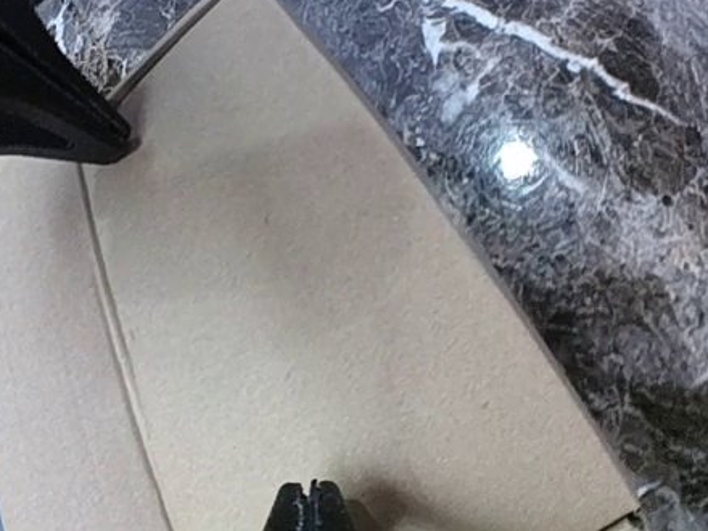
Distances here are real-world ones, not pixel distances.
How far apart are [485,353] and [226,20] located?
12.0cm

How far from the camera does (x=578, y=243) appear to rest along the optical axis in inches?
5.55

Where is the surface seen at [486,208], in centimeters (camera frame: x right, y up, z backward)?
(3.8, 1.6, -15.5)

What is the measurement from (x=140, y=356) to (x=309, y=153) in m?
0.065

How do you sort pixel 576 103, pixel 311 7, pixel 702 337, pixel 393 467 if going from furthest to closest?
pixel 311 7 > pixel 576 103 > pixel 702 337 > pixel 393 467

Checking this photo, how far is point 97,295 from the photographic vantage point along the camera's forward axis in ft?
0.464

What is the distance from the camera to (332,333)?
4.28 inches

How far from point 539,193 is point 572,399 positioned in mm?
77

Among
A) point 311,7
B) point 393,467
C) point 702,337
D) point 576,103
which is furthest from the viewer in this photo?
point 311,7

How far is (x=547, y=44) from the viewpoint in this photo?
0.518ft

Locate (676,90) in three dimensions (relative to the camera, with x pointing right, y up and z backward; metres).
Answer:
(0.094, 0.048, -0.136)

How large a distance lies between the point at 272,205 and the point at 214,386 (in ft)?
0.141

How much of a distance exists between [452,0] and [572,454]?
0.513 feet

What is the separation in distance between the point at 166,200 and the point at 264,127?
3.4 centimetres

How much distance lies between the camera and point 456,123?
166 mm

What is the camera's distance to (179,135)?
144 millimetres

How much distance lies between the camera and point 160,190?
14.1cm

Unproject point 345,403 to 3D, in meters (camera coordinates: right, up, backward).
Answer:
(-0.001, -0.026, -0.104)

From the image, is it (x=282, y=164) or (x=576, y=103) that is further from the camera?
(x=576, y=103)

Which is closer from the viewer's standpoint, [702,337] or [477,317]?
[477,317]

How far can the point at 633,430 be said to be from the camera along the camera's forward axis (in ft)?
0.402

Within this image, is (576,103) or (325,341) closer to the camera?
(325,341)

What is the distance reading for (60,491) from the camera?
0.126m
